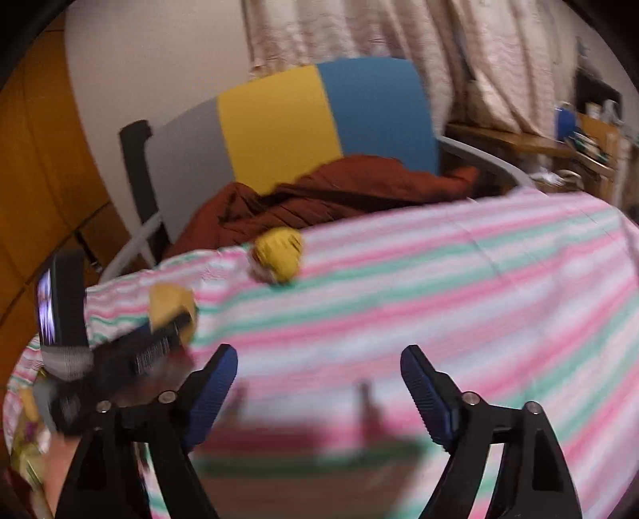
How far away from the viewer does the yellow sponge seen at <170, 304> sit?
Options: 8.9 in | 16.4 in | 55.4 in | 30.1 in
8.9 in
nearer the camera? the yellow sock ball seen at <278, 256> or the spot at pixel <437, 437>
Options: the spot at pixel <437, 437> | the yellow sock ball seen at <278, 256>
the spot at pixel <437, 437>
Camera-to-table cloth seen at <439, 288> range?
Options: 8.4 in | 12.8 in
8.4 in
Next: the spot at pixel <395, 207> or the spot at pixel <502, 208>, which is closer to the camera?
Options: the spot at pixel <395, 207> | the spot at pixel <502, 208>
the spot at pixel <502, 208>
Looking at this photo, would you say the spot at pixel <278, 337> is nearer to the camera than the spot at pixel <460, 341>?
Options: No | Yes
No
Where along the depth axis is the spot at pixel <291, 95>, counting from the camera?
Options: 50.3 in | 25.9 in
25.9 in
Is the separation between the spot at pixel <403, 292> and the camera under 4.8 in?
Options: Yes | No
No
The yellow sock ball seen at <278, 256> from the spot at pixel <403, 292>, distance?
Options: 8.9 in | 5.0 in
5.0 in
